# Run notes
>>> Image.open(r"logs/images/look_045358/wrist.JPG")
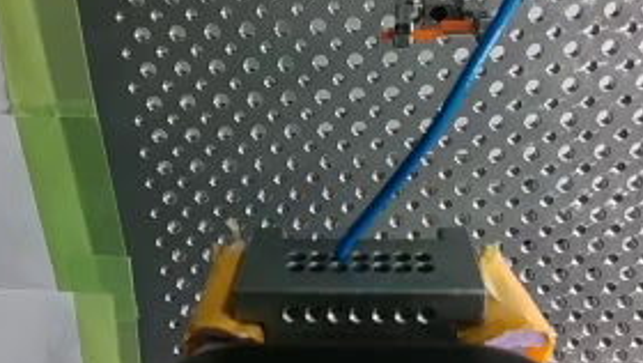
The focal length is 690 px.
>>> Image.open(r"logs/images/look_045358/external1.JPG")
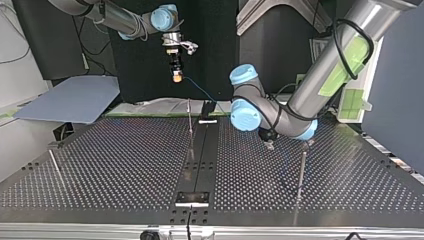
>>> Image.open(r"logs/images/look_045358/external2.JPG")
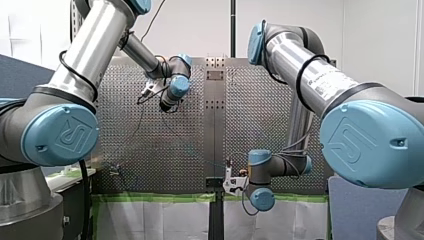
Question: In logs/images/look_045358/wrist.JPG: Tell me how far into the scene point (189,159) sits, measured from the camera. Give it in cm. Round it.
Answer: Estimated at 42 centimetres.

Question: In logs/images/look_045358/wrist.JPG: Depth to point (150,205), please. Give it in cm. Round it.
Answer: Approximately 43 centimetres.

